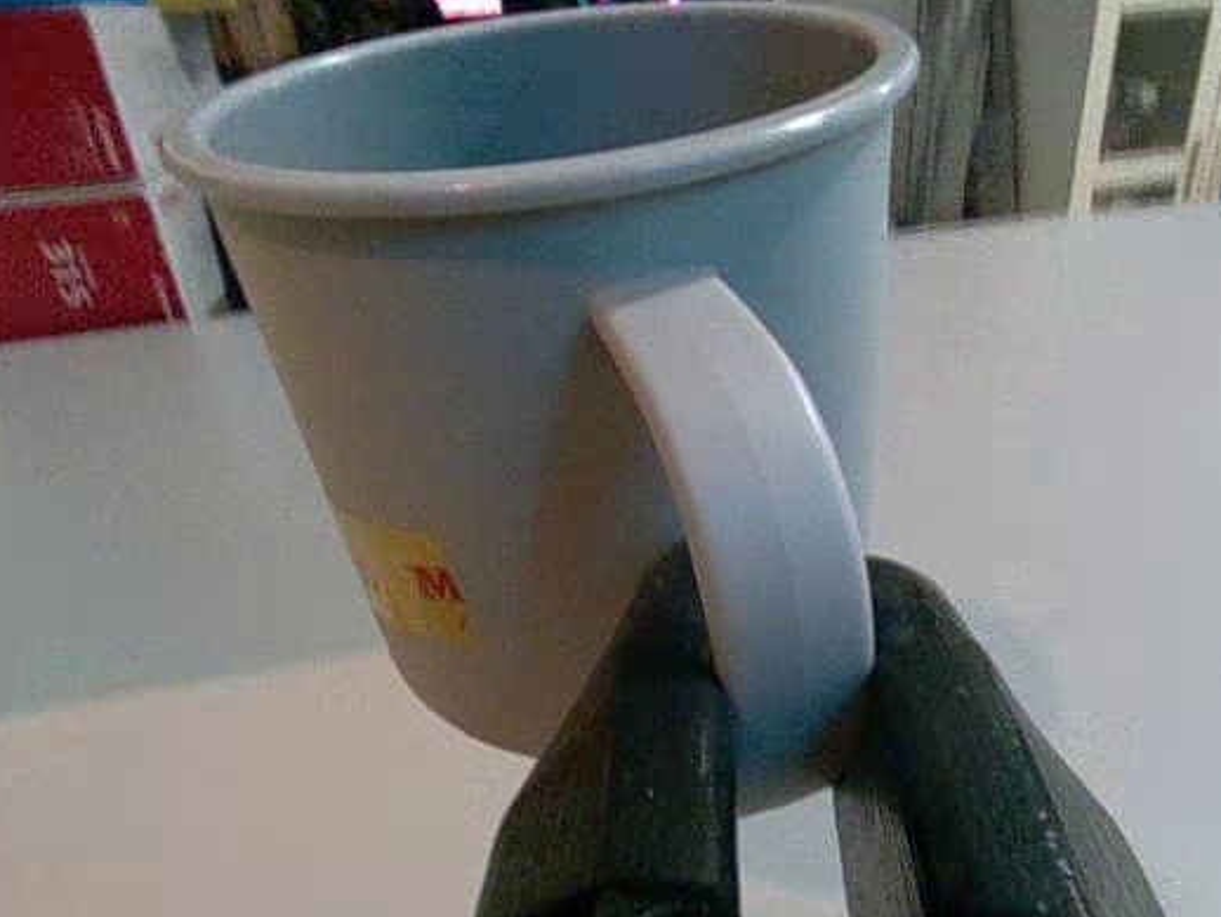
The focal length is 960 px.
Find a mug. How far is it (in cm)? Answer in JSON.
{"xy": [562, 258], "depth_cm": 8.2}
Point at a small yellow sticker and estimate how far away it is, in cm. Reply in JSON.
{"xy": [411, 581], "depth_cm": 11.7}
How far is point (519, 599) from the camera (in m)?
0.11
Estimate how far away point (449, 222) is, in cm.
8.1
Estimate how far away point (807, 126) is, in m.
0.09
